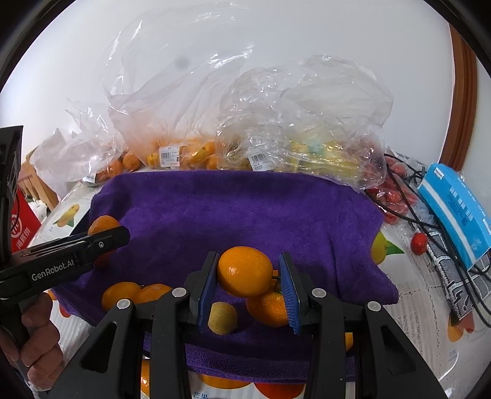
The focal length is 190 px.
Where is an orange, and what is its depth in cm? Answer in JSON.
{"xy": [244, 272], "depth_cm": 9.8}
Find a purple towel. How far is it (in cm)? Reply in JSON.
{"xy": [178, 216], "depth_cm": 22.3}
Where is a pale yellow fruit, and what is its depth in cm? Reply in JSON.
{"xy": [222, 322], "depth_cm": 11.4}
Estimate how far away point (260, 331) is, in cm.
12.2
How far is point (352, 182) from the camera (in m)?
0.19
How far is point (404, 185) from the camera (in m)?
0.20
